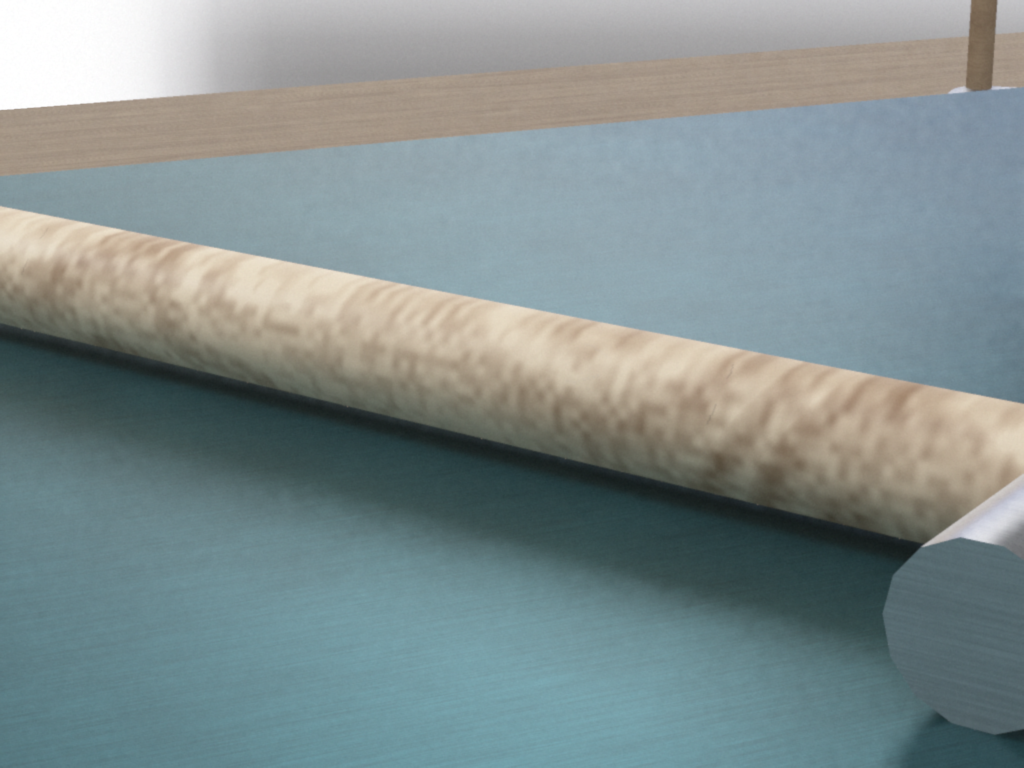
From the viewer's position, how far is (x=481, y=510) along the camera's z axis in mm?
351

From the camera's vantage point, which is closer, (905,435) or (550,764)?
(550,764)

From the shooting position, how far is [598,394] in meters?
0.352

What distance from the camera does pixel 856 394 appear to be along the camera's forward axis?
331 mm

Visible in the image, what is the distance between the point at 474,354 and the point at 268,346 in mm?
47

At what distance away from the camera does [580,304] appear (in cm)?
47.0

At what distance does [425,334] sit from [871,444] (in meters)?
0.089

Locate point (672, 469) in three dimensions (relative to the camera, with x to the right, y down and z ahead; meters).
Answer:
(0.027, 0.014, 0.348)

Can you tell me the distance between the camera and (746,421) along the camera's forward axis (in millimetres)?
337

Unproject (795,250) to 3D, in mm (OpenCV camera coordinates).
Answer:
(70, -33, 515)

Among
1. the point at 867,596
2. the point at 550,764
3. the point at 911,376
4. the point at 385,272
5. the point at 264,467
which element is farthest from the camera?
the point at 385,272

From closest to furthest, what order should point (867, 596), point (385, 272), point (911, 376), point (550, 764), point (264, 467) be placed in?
point (550, 764) → point (867, 596) → point (264, 467) → point (911, 376) → point (385, 272)

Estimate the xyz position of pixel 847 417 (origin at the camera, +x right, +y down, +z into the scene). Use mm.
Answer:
(52, 5, 328)

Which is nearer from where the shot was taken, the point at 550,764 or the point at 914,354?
the point at 550,764

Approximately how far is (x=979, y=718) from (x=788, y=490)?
2.70 inches

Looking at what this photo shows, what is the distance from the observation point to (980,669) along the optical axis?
0.272 m

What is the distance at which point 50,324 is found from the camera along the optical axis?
0.433 meters

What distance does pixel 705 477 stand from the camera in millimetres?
345

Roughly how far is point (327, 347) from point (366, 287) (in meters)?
0.013

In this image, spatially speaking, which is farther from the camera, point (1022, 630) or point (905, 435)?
point (905, 435)

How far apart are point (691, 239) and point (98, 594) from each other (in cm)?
24.4

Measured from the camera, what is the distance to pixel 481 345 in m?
0.368

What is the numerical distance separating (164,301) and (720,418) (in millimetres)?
125
